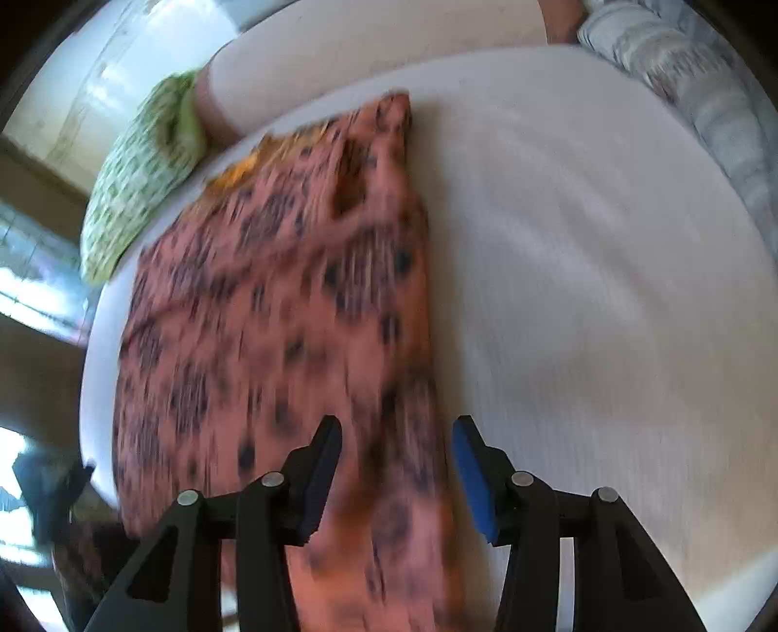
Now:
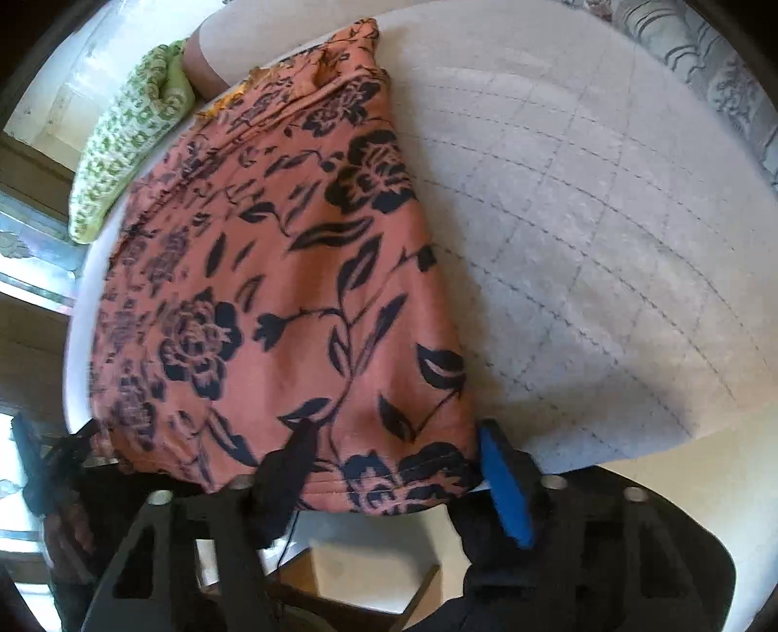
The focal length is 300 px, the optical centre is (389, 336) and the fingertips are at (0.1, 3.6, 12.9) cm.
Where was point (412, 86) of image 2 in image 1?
[455, 237]
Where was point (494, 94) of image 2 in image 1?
[554, 289]
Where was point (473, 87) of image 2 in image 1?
[529, 266]
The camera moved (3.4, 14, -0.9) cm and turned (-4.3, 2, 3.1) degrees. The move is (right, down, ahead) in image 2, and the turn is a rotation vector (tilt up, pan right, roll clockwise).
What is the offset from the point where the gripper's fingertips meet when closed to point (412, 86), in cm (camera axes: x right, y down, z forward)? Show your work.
Match in image 1: (455, 237)
Lens distortion: too large to triangulate
Depth by eye ≈ 17.7 cm
Right of the camera ≈ 1.8 cm
Down from the camera ≈ -20.0 cm
From the fingertips = (right, down, depth) - fingertips = (1.8, -20.0, 17.7) - (0.1, 3.6, 12.9) = (1.7, -23.6, 4.8) cm
Between the fingers? no
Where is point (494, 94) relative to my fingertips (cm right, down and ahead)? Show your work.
Match in image 1: (554, 289)
Lens distortion: too large to triangulate
Depth by eye ≈ 14.9 cm
Right of the camera ≈ 7.3 cm
Down from the camera ≈ -17.0 cm
From the fingertips = (right, down, depth) - fingertips = (7.3, -17.0, 14.9) - (0.1, 3.6, 12.9) = (7.2, -20.6, 2.0) cm
Between the fingers? no
